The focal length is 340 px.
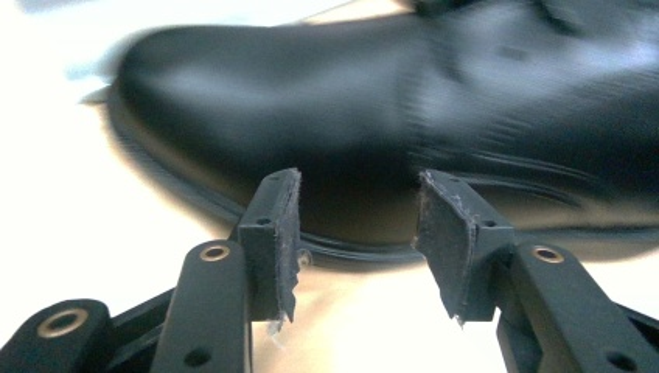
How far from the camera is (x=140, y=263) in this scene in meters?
0.144

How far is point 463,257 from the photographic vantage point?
7.7 centimetres

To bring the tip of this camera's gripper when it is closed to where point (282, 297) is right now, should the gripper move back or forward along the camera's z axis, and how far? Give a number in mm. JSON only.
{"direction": "back", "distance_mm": 38}

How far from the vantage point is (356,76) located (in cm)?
13.5

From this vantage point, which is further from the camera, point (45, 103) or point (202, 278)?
point (45, 103)

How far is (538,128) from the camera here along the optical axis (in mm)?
129

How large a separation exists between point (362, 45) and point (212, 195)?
9.1 cm

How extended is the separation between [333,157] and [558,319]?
0.095 metres

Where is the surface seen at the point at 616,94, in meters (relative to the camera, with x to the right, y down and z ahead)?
(0.107, -0.035, 0.125)

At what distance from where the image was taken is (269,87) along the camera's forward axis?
5.48 inches

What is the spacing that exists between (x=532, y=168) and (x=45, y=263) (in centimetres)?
19.6

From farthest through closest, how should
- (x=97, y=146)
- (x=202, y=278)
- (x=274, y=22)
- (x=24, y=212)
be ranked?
(x=274, y=22) > (x=97, y=146) > (x=24, y=212) > (x=202, y=278)

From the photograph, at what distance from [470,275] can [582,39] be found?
0.110 metres

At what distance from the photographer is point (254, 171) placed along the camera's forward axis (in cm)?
13.3

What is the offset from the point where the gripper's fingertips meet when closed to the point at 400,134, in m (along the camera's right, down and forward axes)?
(0.018, -0.028, 0.017)

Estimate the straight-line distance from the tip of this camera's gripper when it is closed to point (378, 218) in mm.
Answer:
28

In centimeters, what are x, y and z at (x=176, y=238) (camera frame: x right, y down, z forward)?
(-6.9, 2.3, 15.2)

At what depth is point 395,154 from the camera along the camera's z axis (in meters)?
0.127

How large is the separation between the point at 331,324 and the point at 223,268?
3.50 inches

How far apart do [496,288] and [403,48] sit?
3.86 inches

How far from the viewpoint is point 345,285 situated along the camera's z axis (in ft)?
0.496

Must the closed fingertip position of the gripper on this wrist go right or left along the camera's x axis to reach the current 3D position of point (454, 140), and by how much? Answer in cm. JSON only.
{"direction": "right", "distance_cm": 3.4}

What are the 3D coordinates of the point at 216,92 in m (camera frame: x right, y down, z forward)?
(-0.047, -0.040, 0.141)

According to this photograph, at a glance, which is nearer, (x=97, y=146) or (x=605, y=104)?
(x=605, y=104)

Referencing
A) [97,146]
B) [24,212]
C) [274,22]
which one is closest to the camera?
[24,212]

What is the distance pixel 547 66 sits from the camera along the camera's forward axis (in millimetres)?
127

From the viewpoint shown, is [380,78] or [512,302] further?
[380,78]
